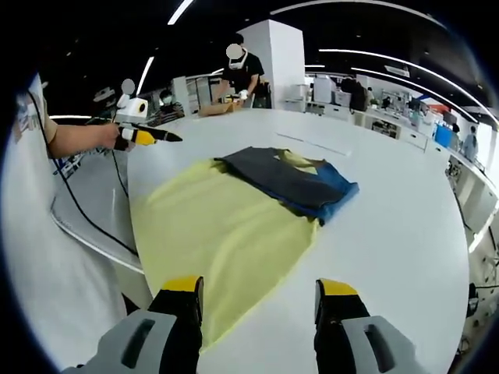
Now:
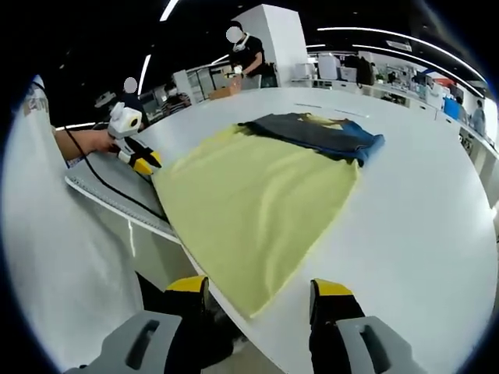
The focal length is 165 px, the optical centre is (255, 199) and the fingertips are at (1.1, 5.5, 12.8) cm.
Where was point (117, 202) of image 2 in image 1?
[94, 239]
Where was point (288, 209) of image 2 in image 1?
[239, 269]
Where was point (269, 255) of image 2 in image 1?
[212, 312]
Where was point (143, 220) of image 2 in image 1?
[116, 257]
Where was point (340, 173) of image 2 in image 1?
[298, 232]
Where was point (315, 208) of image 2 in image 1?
[263, 271]
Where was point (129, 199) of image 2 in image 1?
[106, 234]
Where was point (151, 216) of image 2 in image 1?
[124, 251]
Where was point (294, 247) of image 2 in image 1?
[235, 308]
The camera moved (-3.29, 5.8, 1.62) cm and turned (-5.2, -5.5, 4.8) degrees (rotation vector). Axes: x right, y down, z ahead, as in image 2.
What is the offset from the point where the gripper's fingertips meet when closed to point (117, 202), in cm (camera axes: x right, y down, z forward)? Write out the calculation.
Same point in image 1: (94, 239)
Lens distortion: too large to triangulate
Depth by eye ≈ 15.9 cm
Right of the camera ≈ -17.8 cm
Down from the camera ≈ 0.3 cm
From the fingertips = (right, down, depth) - fingertips = (-17.8, 0.3, 15.9) - (1.1, 5.5, 12.8) = (-18.9, -5.2, 3.1) cm
Is that point where the fingertips would close? no
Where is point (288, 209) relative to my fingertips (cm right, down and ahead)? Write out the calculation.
Same point in image 1: (239, 269)
Lens distortion: too large to triangulate
Depth by eye ≈ 18.0 cm
Right of the camera = (x - centre x) × depth / focal length = (288 - 255) × 18.0 / 165 = 3.6 cm
Down from the camera = (y - centre y) × depth / focal length = (209 - 199) × 18.0 / 165 = 1.1 cm
From the fingertips = (right, down, depth) - fingertips = (3.6, 1.1, 18.0) - (1.1, 5.5, 12.8) = (2.5, -4.4, 5.2) cm
Is that point where the fingertips would close? no
